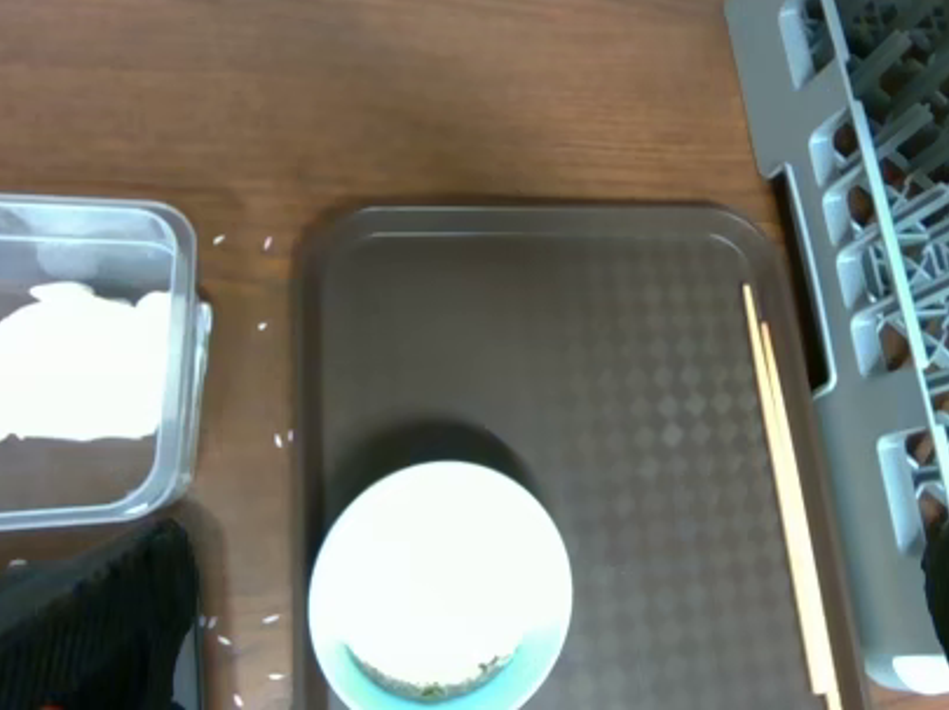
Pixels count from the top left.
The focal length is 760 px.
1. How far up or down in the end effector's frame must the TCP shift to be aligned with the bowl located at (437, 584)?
The TCP, moving up or down in the gripper's frame to center on the bowl located at (437, 584), needs to go 22.7 cm down.
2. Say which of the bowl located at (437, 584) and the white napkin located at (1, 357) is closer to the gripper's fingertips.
The hand is nearer to either the bowl located at (437, 584) or the white napkin located at (1, 357), and that one is the bowl.
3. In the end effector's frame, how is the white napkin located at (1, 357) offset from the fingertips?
The hand-frame displacement from the fingertips to the white napkin located at (1, 357) is 26.2 cm left, 11.1 cm down and 22.8 cm forward.
